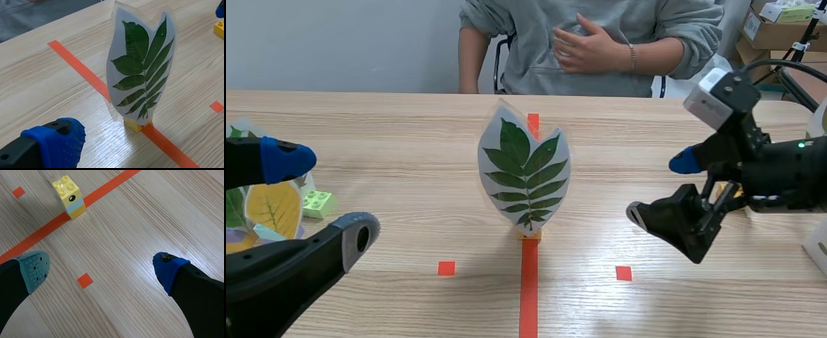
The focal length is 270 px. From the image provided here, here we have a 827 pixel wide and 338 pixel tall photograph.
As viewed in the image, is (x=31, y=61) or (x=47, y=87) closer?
(x=47, y=87)

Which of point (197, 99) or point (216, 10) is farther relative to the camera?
point (197, 99)

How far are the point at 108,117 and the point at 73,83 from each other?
100mm

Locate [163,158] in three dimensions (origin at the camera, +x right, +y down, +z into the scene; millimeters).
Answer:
(72, 105, 361)

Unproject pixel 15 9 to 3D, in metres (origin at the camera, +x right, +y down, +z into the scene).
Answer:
(-0.245, -0.189, 0.756)

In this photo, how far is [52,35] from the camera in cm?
59.4

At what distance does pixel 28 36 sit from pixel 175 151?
39.3cm

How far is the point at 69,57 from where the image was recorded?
0.536 m

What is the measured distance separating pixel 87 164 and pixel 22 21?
525mm

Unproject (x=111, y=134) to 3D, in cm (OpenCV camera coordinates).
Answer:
(0.0, 7.6, 40.0)

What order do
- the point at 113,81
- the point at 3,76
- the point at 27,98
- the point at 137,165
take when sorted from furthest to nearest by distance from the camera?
the point at 3,76 → the point at 27,98 → the point at 137,165 → the point at 113,81

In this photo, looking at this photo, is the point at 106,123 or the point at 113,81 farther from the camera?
the point at 106,123

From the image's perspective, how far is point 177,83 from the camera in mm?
466

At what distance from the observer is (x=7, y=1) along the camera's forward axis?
0.753 meters

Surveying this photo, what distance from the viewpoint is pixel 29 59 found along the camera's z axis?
1.773ft

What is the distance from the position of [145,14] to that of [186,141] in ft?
1.161

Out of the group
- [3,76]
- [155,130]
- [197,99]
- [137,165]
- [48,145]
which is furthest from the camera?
[3,76]

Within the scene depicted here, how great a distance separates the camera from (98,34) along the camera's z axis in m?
0.585

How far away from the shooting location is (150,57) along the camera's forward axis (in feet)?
0.853

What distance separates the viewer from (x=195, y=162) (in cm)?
35.2

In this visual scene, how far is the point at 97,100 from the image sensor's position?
1.481ft

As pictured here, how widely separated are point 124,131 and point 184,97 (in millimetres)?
120

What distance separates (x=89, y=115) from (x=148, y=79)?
0.172m
